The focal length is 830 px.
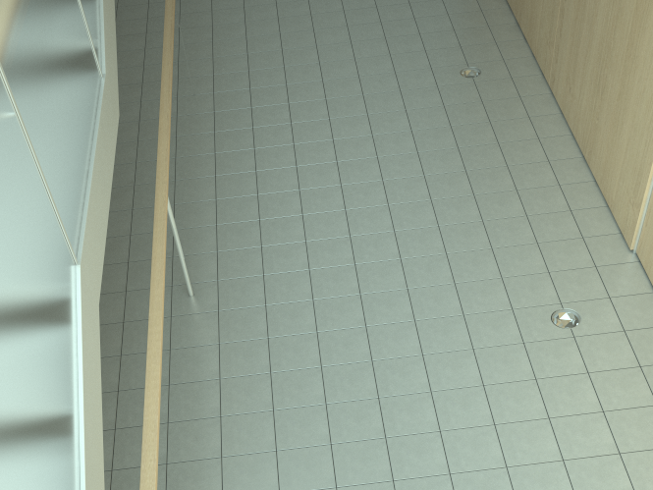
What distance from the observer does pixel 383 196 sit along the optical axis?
6.70 meters

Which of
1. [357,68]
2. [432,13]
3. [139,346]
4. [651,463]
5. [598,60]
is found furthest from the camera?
[432,13]

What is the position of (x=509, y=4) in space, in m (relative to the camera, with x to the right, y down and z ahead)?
(1.75, -2.19, 9.00)

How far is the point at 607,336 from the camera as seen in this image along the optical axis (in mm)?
5321

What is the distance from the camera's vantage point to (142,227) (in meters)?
6.63

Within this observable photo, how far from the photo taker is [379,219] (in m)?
6.48

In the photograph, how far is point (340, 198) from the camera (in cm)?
672

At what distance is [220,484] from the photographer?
4.60 meters

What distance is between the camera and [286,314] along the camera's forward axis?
5718 millimetres

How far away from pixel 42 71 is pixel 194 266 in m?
2.71

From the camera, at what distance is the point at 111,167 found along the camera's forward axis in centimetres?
451

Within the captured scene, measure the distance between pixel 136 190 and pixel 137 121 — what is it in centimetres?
104

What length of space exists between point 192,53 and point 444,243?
370cm

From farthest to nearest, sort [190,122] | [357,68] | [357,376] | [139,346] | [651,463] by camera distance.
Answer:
[357,68]
[190,122]
[139,346]
[357,376]
[651,463]

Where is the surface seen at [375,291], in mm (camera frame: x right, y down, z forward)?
(333, 307, 5837)

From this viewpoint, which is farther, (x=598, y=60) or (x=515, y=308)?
(x=598, y=60)

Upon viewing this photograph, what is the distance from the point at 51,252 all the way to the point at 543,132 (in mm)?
4937

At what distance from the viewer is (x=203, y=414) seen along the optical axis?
5042 millimetres

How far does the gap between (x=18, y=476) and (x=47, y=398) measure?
0.45 m

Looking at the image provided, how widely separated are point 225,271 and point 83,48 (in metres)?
2.03

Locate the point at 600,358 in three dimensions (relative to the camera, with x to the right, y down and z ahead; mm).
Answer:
(1694, 676, 5167)

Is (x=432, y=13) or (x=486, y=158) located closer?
(x=486, y=158)

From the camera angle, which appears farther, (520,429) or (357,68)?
(357,68)
